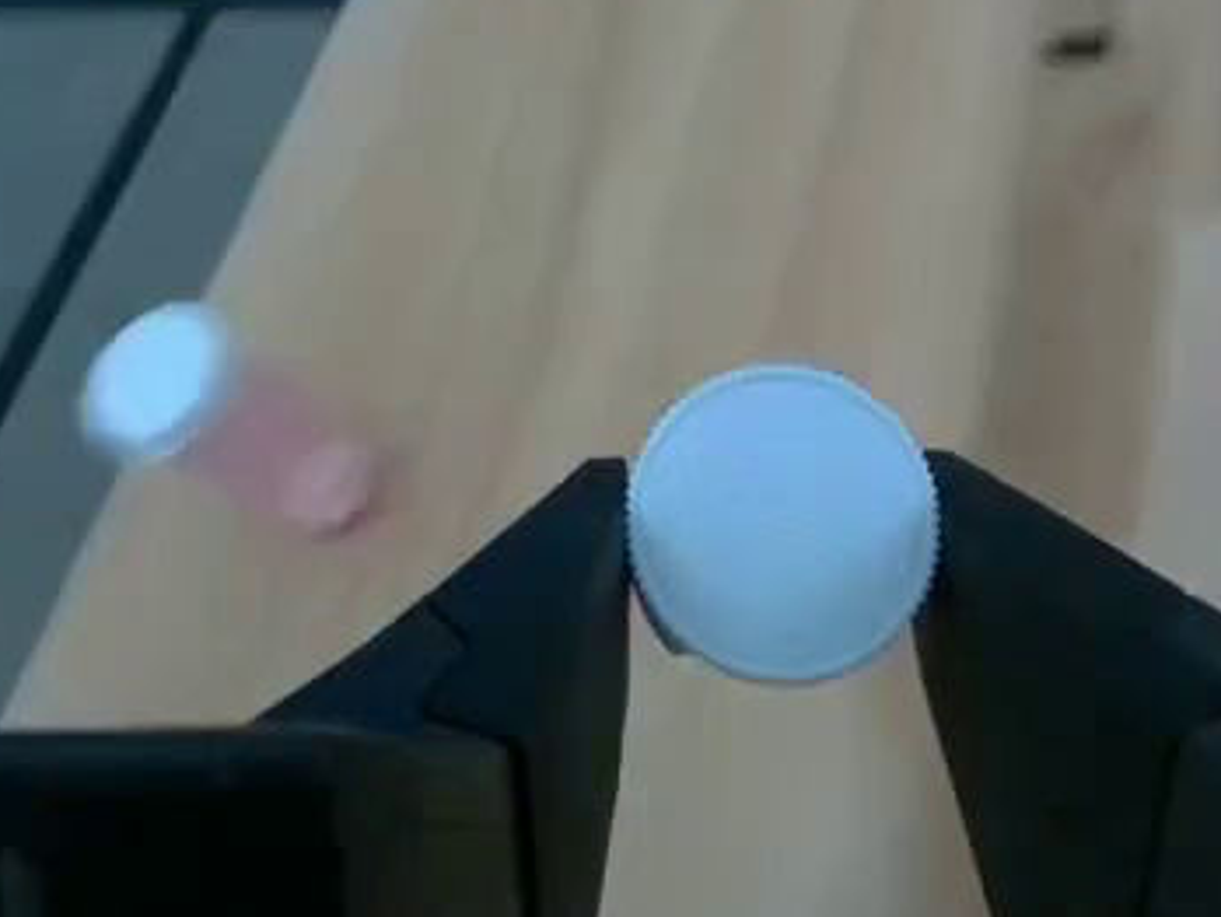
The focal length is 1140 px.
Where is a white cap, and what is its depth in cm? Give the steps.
Position in the image: (781, 481)
Edge pixels: (781, 365), (781, 680)
Size in the image = 680 - 365 = 315 px
Real size: about 2.6 cm
Depth = focal length * real size / size in the image = 1140 * 2.6 / 315 = 9.4 cm
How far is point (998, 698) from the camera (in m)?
0.08
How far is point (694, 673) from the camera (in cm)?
20.5
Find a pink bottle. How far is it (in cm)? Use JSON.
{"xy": [194, 407], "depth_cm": 19.5}
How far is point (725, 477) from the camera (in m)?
0.09
